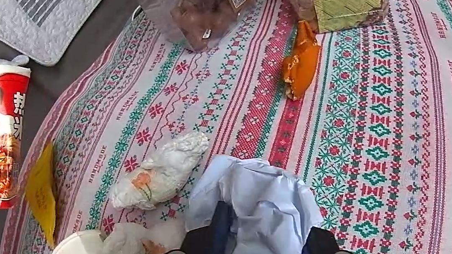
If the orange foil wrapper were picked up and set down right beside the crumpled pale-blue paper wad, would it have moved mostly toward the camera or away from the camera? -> toward the camera
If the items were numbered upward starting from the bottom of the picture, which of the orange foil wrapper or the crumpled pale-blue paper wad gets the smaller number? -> the crumpled pale-blue paper wad
